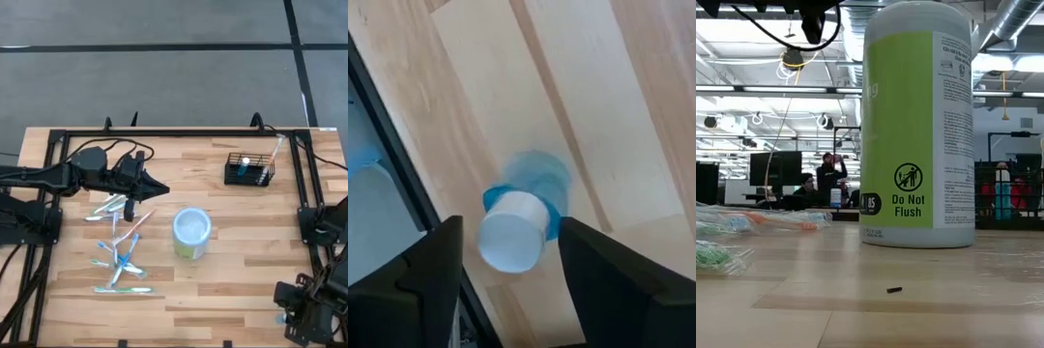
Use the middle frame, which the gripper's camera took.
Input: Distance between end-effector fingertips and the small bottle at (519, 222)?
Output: That's about 0.006 meters.
